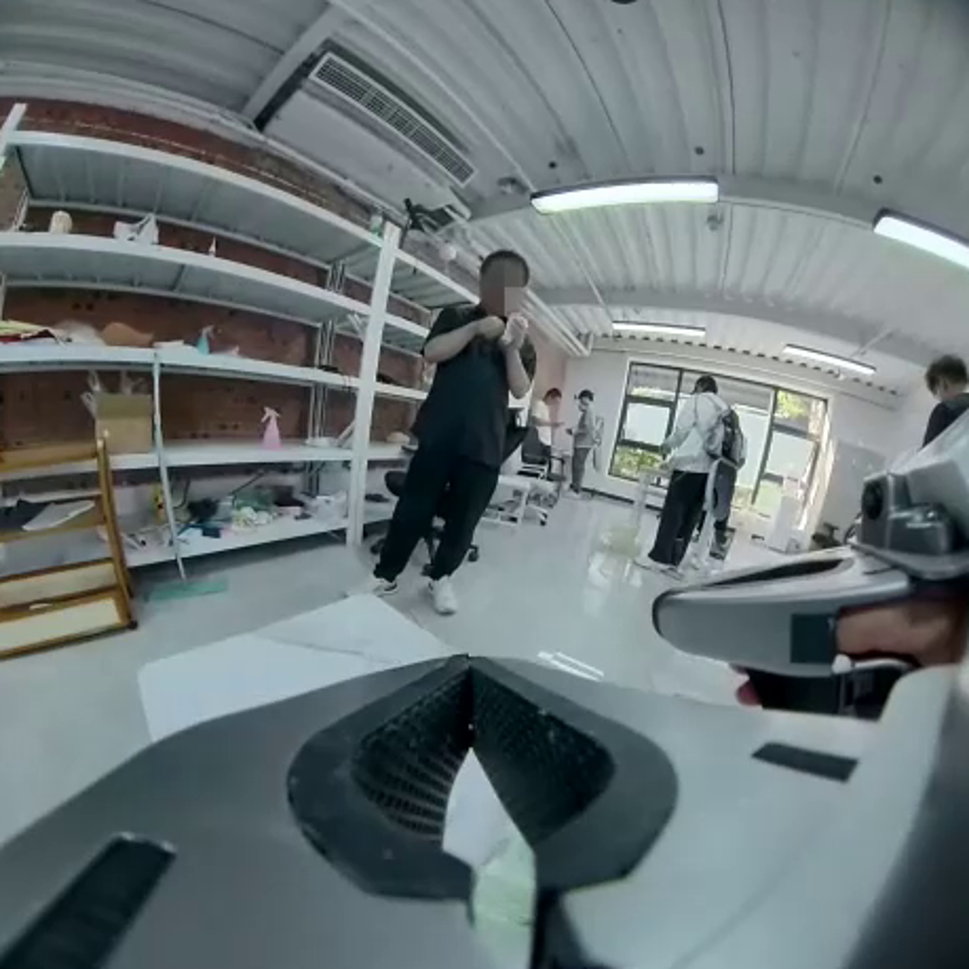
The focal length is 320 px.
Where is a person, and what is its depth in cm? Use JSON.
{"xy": [467, 429], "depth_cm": 121.1}
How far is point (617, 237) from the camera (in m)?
2.333
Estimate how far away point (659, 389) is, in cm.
478.3
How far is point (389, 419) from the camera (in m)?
2.739
